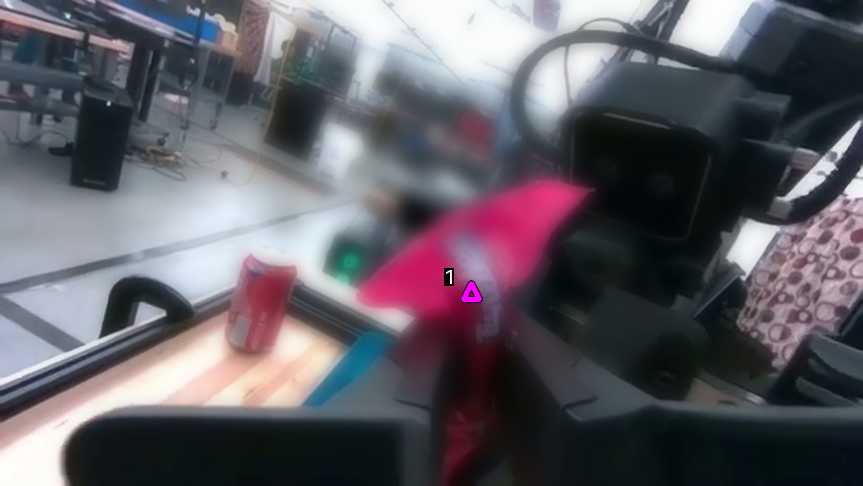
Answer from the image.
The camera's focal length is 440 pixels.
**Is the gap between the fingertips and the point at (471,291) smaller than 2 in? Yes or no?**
yes

